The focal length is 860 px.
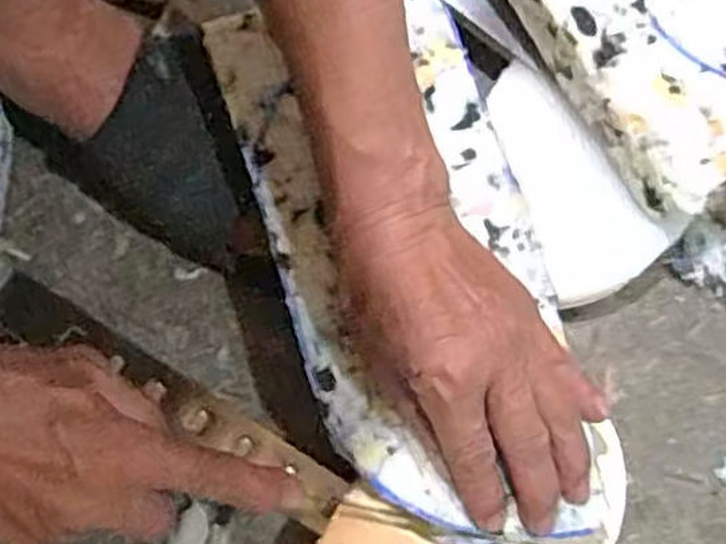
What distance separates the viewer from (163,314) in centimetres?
45.3

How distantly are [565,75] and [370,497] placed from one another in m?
0.23

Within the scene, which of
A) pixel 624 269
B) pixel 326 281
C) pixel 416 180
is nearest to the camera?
pixel 416 180

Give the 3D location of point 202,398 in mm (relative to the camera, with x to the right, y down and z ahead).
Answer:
(-83, 66, 436)

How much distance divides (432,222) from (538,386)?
82mm

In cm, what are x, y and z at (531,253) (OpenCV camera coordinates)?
(8.1, -0.8, 41.2)

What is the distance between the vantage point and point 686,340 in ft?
1.50

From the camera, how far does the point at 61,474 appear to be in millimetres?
333

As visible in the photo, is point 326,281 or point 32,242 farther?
point 32,242

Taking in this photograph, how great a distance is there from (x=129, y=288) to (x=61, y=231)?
0.05 metres

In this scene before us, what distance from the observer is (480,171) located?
1.380 ft

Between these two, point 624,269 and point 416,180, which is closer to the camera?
point 416,180

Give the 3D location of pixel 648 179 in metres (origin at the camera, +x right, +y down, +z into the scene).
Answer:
(0.143, -0.045, 0.432)

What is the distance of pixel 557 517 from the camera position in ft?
1.23

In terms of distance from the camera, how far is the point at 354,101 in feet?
1.13

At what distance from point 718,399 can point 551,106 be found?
0.18 metres

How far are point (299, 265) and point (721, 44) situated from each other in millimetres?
238

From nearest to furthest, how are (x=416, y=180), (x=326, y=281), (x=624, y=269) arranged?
(x=416, y=180)
(x=326, y=281)
(x=624, y=269)

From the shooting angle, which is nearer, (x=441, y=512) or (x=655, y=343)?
(x=441, y=512)

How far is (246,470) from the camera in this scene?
36.1 cm

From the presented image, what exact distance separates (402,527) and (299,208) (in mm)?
158

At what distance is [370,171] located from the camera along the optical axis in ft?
1.16

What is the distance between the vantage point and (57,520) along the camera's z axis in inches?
13.46
